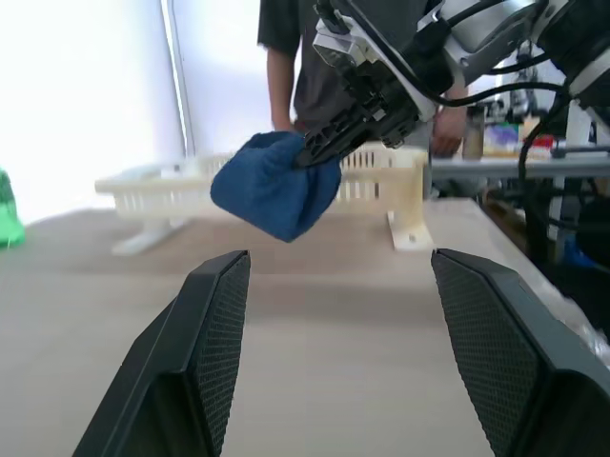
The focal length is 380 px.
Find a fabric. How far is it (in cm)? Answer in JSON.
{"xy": [282, 199], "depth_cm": 30.7}
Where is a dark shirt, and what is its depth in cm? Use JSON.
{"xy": [287, 21], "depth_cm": 89.1}
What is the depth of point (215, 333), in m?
0.071
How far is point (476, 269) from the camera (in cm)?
7.8
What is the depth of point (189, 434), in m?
0.064
